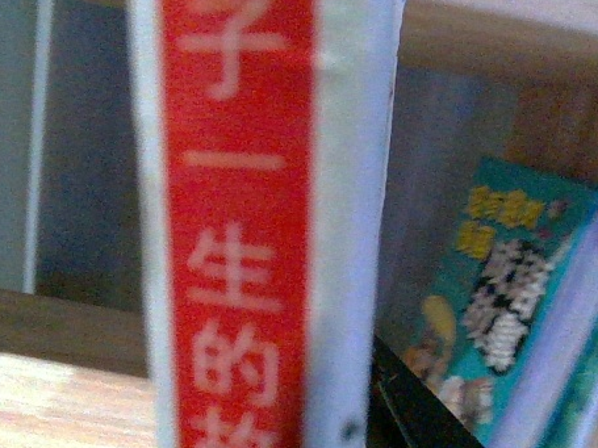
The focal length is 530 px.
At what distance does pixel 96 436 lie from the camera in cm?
38.6

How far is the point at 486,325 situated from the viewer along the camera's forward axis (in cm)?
38.6

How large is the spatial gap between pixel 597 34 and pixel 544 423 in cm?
24.9

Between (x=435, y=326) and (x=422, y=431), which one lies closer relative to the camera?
(x=422, y=431)

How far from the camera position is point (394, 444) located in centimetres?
7.5

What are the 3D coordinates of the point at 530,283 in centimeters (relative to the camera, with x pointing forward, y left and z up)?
(35.0, -15.3, -3.9)

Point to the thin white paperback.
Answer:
[259, 231]

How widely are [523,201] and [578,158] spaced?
68 mm

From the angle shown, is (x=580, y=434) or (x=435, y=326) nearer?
(x=580, y=434)

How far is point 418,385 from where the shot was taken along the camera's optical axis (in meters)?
0.080

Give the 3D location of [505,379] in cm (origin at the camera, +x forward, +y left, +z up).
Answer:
(35.5, -14.0, -10.5)

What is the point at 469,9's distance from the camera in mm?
237

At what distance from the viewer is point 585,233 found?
12.44 inches

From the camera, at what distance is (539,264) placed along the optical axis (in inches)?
13.61

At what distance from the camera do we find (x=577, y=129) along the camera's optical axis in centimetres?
41.2

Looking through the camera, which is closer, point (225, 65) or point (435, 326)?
point (225, 65)

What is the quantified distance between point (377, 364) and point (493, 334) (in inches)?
12.71

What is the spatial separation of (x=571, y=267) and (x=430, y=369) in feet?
0.559
